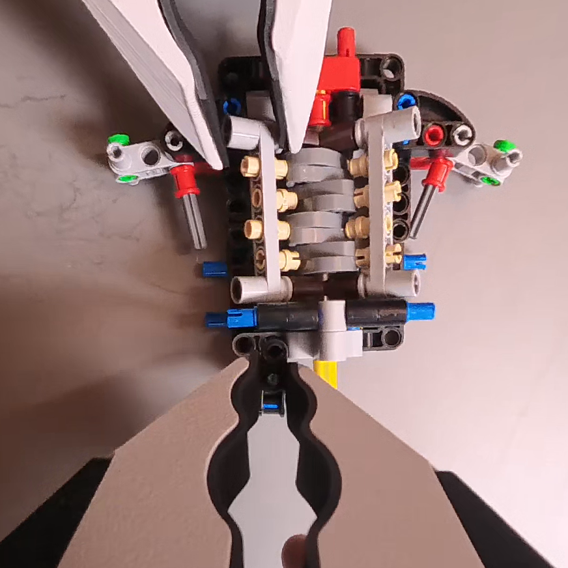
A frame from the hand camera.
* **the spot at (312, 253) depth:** 15.3 cm.
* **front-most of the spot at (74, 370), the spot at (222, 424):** The spot at (222, 424).
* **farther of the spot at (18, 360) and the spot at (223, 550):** The spot at (18, 360).
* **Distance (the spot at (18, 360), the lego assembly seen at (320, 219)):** 10.8 cm.
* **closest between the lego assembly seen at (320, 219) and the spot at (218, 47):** The lego assembly seen at (320, 219).
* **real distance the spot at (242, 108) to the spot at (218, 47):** 3.2 cm.
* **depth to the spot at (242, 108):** 16.7 cm.
